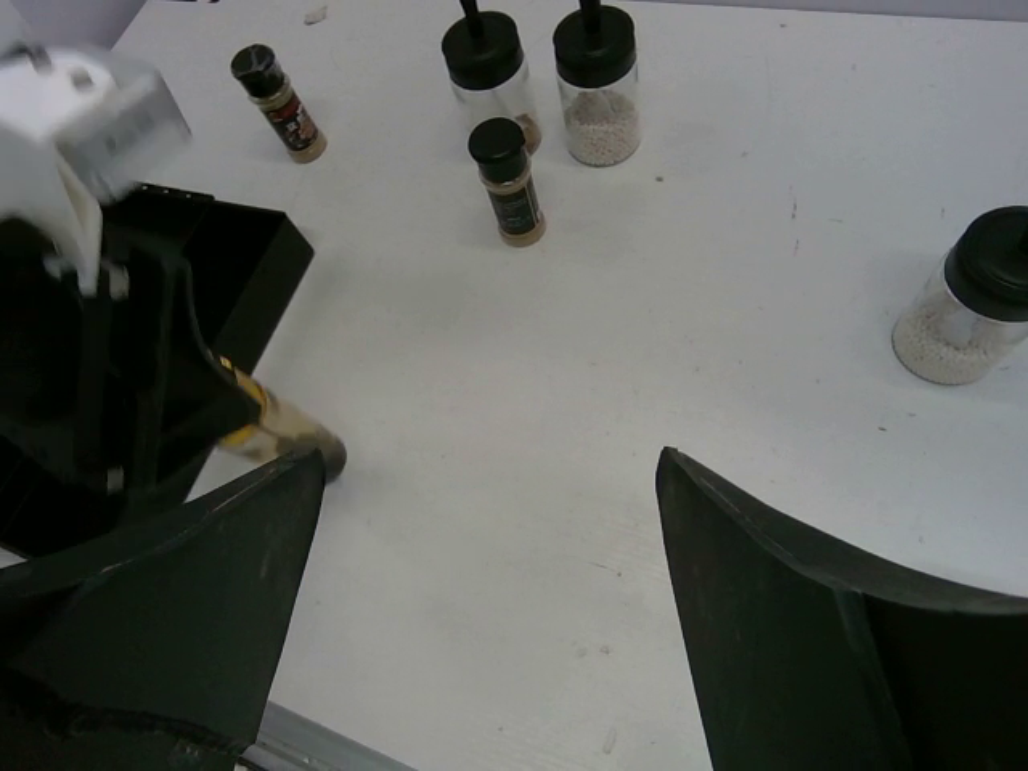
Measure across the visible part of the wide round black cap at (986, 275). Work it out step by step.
Real size ≈ 5.7 cm
Opposite edges: (986, 214), (986, 315)
Size in the image = 315 - 214 = 101 px
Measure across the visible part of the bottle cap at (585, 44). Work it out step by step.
Real size ≈ 6.0 cm
Opposite edges: (554, 44), (635, 44)
Size in the image = 635 - 554 = 81 px
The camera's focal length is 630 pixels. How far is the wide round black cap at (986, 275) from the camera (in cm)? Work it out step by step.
Depth = focal length * real size / size in the image = 630 * 5.7 / 101 = 35.6 cm
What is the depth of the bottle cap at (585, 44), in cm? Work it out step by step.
Depth = focal length * real size / size in the image = 630 * 6.0 / 81 = 46.7 cm
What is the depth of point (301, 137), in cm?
60.4
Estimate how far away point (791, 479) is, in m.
0.418
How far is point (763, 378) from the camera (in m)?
0.449
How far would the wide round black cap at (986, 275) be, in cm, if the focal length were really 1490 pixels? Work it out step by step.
Depth = focal length * real size / size in the image = 1490 * 5.7 / 101 = 84.1 cm
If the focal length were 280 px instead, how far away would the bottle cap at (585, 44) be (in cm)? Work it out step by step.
Depth = focal length * real size / size in the image = 280 * 6.0 / 81 = 20.7 cm
